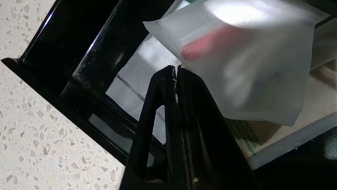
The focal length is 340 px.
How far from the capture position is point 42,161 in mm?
199

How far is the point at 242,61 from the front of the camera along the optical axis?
124 mm

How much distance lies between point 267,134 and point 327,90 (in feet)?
0.099

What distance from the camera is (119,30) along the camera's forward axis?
176 mm

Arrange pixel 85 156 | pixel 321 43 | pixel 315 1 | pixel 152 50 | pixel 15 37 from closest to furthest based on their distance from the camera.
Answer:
pixel 315 1
pixel 321 43
pixel 152 50
pixel 85 156
pixel 15 37

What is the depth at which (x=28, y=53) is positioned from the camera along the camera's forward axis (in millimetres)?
145

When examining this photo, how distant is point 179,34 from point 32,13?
12.8 centimetres

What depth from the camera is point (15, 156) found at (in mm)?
205

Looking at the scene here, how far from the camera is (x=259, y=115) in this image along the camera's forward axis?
0.126 m

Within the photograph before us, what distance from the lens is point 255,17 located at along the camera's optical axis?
126 millimetres

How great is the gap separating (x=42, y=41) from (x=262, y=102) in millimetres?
98

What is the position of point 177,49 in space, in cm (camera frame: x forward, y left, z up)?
(13.1, -0.3, 1.8)

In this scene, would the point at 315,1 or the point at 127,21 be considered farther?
the point at 127,21

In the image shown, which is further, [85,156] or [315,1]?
[85,156]

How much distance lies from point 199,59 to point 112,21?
2.77 inches

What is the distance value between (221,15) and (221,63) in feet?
0.064

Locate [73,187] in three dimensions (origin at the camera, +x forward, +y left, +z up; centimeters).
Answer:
(19.1, 5.5, -5.3)

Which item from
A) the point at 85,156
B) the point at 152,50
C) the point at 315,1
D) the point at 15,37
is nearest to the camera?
the point at 315,1

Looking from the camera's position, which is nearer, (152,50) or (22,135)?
(152,50)

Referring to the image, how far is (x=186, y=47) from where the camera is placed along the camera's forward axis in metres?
0.130

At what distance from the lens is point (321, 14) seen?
4.82 inches

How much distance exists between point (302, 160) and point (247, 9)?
0.069 m

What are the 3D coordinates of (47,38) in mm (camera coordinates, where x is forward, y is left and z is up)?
(150, 55, 26)
